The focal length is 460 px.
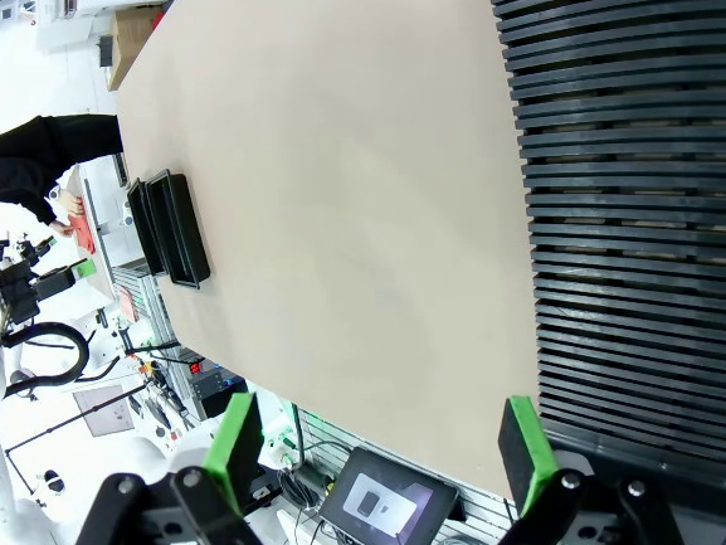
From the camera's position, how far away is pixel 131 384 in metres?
2.511

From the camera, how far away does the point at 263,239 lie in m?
0.513

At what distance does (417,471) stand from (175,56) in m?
0.734

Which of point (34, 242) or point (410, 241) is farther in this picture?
point (34, 242)

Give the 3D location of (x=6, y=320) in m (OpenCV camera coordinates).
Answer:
(-0.536, 0.069, 0.522)

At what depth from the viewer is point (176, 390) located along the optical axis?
1893 millimetres

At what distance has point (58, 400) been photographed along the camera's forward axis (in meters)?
2.530

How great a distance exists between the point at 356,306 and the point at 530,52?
0.276 m

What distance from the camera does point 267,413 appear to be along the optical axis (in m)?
0.952

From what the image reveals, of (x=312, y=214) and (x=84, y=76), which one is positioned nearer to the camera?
(x=312, y=214)

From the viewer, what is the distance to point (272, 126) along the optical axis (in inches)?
16.81

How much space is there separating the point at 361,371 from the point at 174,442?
2.233 metres

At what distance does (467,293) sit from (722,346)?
0.587 feet

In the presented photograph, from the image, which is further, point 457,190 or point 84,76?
point 84,76

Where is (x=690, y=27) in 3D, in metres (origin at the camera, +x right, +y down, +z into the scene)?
(0.139, -0.107, 0.135)

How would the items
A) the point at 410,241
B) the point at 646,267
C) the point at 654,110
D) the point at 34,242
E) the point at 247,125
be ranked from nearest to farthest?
the point at 654,110, the point at 646,267, the point at 410,241, the point at 247,125, the point at 34,242

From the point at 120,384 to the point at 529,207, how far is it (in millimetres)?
2904

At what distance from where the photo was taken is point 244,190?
510mm

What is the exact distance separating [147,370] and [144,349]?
0.304 m

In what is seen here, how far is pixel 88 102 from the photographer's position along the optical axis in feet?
9.242

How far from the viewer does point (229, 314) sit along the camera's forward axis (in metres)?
0.671

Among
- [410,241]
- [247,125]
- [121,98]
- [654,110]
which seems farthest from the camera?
[121,98]

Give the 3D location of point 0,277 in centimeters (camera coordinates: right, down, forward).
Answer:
(-55.6, 0.5, 53.0)
